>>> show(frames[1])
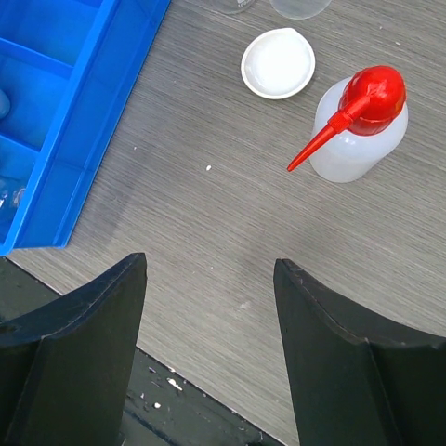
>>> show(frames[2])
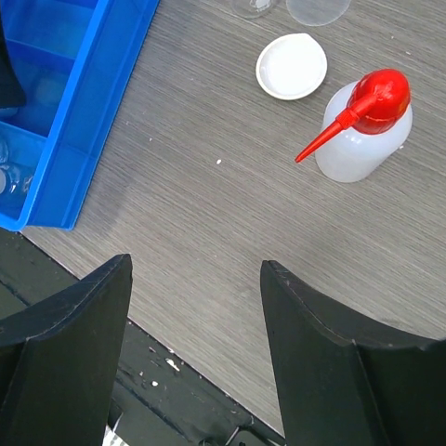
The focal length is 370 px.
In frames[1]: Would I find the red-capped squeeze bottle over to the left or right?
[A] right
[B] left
A
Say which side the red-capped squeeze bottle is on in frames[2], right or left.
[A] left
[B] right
B
